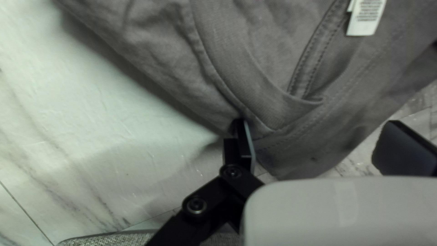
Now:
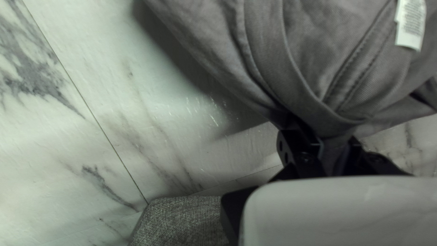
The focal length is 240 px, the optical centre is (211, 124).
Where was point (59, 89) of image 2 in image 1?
out of view
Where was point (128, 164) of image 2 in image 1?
[18, 195]
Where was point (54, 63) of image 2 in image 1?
out of view
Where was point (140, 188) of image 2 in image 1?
[40, 227]
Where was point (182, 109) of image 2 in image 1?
[81, 117]
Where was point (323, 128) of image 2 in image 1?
moved
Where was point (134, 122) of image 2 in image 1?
[16, 136]
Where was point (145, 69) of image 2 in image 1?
[19, 63]
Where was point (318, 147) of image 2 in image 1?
on the gripper
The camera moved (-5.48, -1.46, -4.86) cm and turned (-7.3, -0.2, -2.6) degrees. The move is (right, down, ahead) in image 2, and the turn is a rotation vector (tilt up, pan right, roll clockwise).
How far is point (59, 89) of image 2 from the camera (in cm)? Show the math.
In image 1: out of view, so can't triangulate
Estimated depth ≈ 17.2 cm
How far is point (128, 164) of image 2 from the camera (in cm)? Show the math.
In image 1: (18, 195)
Lens distortion: small
With the camera's turn undone = (18, 195) rotated by (7.3, 0.2, 2.6) degrees = (22, 154)
Disparity in x = 22 - 128 = -106 px
Pixels from centre = 22 - 211 = -189 px
Depth = (focal length * move right - pixels from centre * move ahead) / disparity = (240 * (-5.48) - (-189) * (-4.86)) / (-106) = (-1315.2 - 918.54) / (-106) = -2233.74 / (-106) = 21.1 cm
